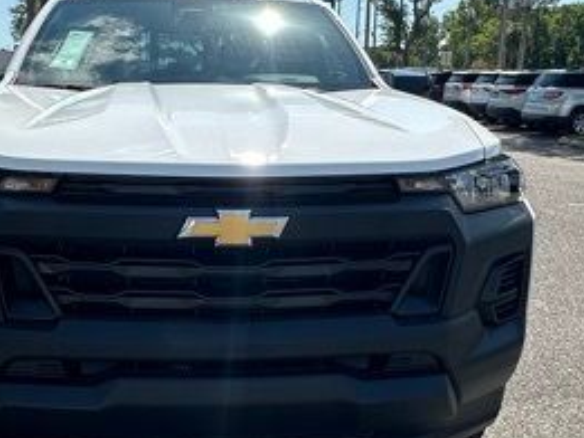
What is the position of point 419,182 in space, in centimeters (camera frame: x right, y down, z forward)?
(33, -9, 215)

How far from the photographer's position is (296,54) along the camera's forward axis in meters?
3.61

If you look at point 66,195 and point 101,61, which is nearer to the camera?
point 66,195

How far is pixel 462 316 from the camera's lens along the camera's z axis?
7.02ft

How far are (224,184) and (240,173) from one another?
5cm

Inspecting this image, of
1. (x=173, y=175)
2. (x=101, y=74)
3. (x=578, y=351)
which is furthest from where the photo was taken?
(x=578, y=351)

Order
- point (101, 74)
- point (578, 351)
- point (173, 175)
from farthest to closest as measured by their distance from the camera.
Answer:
point (578, 351) → point (101, 74) → point (173, 175)

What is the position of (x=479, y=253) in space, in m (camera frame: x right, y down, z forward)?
(0.49, 0.09, 2.17)

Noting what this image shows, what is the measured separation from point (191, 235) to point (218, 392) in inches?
15.4

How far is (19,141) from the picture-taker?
2066 mm

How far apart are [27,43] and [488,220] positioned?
2306 mm

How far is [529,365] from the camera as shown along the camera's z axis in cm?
413

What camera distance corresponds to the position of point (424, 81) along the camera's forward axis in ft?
13.2

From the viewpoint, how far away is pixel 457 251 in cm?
213

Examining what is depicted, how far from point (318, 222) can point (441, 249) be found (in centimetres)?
35

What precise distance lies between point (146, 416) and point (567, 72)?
69.9 feet

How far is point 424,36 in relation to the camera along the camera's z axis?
6045 cm

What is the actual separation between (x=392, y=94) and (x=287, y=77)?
1.52 ft

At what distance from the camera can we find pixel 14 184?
1.97 meters

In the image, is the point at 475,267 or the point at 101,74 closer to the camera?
the point at 475,267

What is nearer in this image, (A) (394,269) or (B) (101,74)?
(A) (394,269)

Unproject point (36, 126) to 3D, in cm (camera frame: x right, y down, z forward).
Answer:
(-73, -27, 223)

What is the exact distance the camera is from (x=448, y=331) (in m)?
2.11
